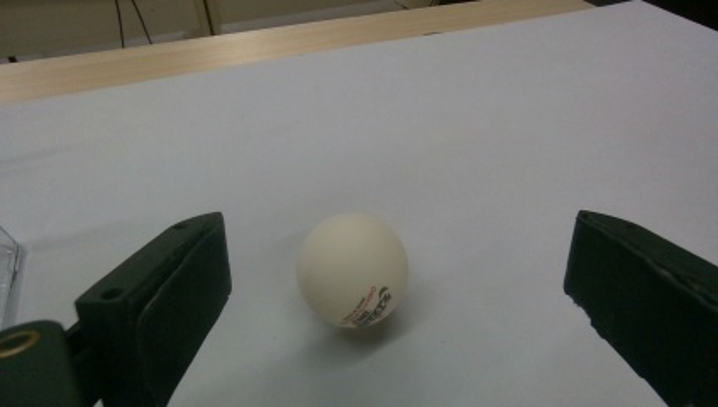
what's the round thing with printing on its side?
It's a white ping-pong ball.
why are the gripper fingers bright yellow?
They aren't yellow, the gripper fingers are a dark green-black.
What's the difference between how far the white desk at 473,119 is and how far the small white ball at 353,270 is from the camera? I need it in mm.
about 118 mm
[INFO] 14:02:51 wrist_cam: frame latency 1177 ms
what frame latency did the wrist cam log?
1177 ms
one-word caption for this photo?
Grasping
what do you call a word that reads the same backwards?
a palindrome
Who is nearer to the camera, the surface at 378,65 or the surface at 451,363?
the surface at 451,363
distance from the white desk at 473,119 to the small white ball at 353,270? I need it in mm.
about 158 mm
